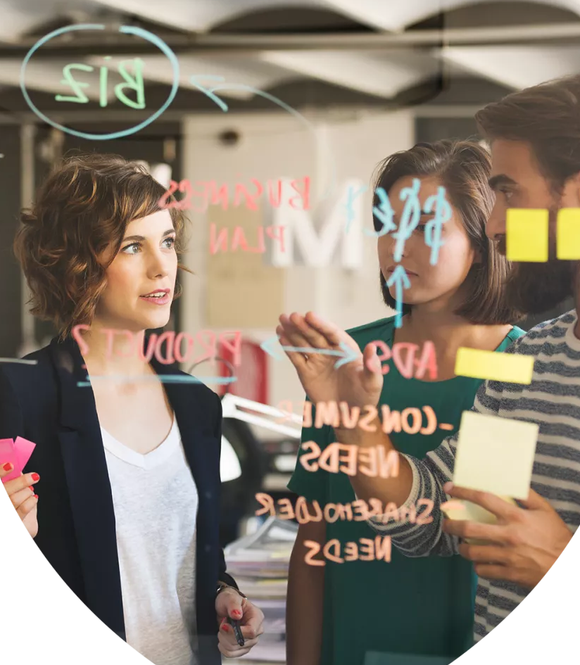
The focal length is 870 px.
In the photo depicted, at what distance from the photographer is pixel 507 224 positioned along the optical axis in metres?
1.30

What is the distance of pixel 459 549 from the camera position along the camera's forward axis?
1356 mm

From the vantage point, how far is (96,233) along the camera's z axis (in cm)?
142

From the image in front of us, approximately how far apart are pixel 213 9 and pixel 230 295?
46 cm

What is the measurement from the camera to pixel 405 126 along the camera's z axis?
4.34 ft

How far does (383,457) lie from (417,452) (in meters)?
0.05

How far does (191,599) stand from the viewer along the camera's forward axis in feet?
4.79

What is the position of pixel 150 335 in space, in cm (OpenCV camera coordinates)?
(-23, 0, 143)

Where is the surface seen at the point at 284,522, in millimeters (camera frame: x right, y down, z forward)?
(-10, 309, 1407)

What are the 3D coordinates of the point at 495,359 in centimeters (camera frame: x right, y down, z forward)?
(32, 4, 133)

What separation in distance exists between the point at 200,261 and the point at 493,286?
1.52ft

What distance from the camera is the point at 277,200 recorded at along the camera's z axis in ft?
4.50

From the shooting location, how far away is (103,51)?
1421 millimetres

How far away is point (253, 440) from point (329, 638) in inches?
13.6

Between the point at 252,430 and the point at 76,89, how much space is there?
0.63 meters

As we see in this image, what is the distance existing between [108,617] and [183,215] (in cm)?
69

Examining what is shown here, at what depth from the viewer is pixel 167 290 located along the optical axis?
1409mm

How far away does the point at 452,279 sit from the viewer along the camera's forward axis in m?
1.33
